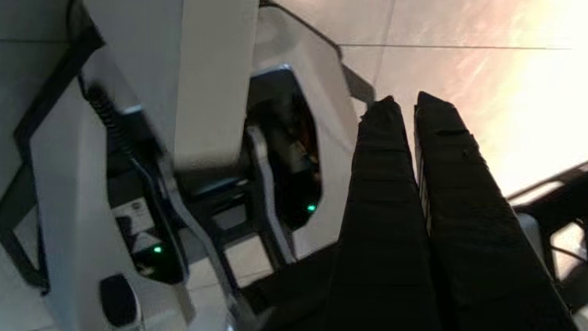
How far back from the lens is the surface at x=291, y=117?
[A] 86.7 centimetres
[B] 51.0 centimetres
A
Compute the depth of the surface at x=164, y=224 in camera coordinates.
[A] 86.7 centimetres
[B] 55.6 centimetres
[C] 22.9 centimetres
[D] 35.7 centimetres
A
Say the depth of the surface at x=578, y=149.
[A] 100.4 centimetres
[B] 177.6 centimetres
B
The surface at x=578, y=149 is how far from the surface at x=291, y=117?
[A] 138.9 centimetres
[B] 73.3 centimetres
A
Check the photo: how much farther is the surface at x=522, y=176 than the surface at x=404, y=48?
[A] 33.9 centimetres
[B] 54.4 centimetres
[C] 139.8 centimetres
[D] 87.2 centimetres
B
